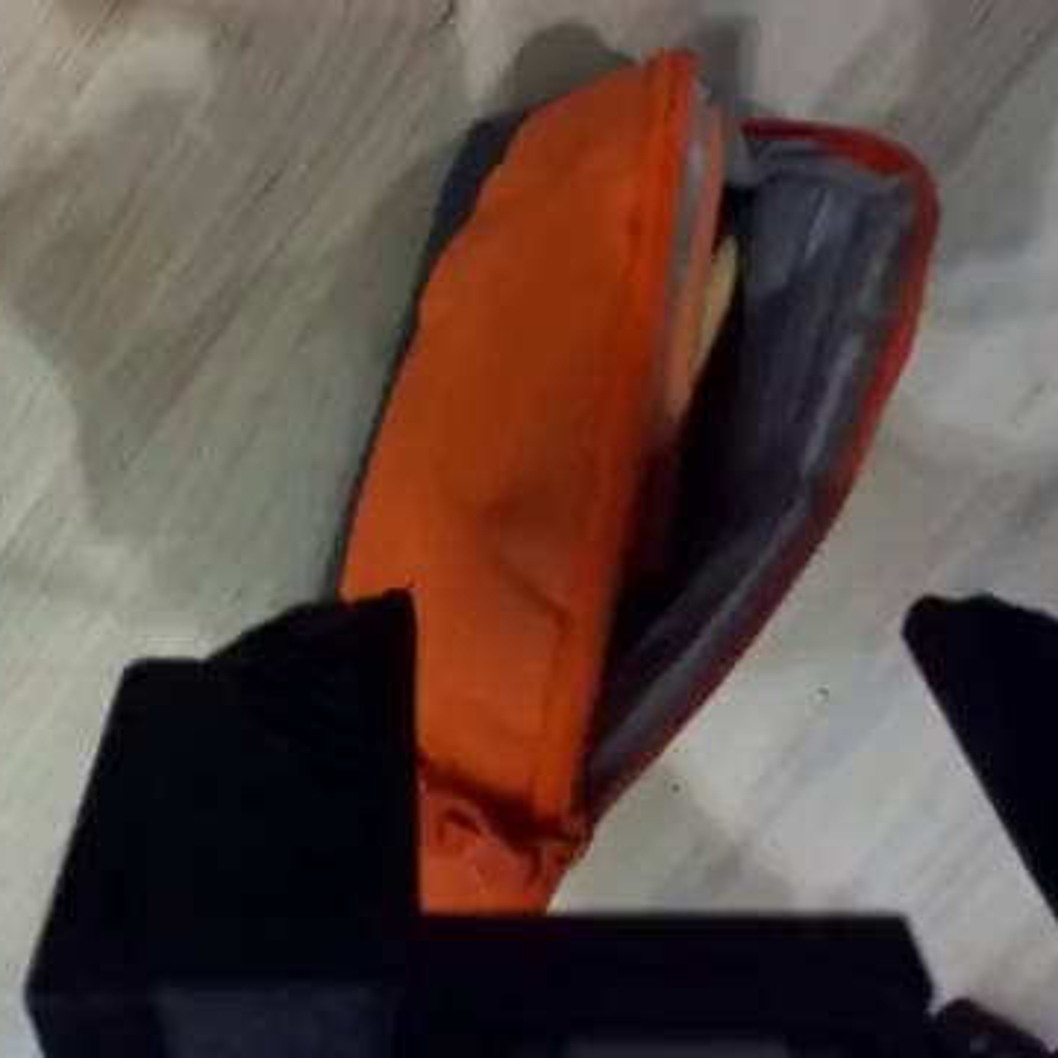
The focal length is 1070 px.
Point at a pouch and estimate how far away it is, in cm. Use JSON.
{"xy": [609, 474], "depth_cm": 19.9}
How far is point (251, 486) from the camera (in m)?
0.286
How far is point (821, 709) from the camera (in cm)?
35.7
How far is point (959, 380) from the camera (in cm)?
32.2
